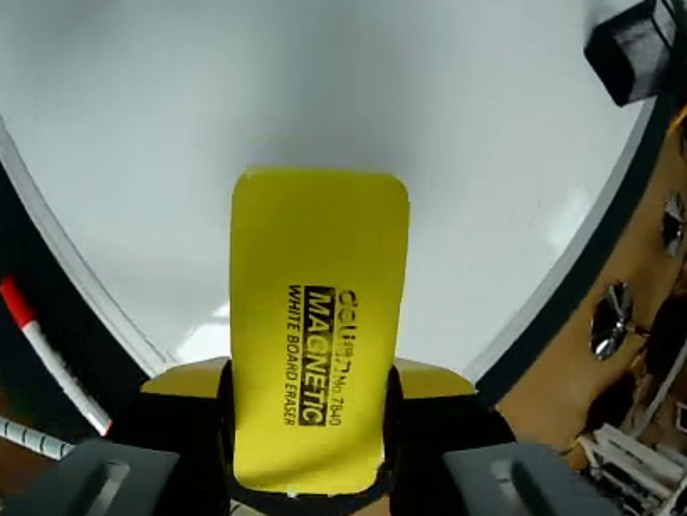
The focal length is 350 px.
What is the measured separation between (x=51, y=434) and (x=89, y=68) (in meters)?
0.299

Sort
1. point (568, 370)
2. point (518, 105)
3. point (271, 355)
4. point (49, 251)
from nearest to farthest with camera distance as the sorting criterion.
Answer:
point (271, 355)
point (49, 251)
point (518, 105)
point (568, 370)

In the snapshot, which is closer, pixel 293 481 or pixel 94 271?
pixel 293 481

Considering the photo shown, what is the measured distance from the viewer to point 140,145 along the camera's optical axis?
186 mm

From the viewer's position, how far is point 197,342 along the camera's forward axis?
0.207m

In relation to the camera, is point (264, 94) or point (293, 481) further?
point (264, 94)

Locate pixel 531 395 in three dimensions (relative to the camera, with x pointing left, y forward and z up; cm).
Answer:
(-78.5, 125.1, -59.3)

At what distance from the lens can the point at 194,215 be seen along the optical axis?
0.651 feet

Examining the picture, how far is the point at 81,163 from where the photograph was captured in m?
0.179

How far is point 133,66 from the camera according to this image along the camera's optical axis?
177mm

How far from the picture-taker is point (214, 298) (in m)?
0.206

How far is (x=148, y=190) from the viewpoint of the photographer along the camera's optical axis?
0.626 ft

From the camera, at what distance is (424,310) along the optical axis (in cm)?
23.4

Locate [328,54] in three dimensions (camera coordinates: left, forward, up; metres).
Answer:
(0.008, 0.202, 0.131)

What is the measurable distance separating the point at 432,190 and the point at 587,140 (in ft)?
0.574

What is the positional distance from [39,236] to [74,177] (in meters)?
0.053

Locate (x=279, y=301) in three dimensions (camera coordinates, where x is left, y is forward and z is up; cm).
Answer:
(1.6, 8.8, -1.1)

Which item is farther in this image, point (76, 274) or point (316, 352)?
point (76, 274)

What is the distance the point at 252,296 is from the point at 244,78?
0.544 ft

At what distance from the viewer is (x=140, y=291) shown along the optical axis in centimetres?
19.7

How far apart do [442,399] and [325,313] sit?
3.7cm

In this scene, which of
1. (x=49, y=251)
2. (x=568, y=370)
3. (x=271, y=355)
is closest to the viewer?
(x=271, y=355)

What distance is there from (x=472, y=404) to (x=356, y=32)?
0.225 metres
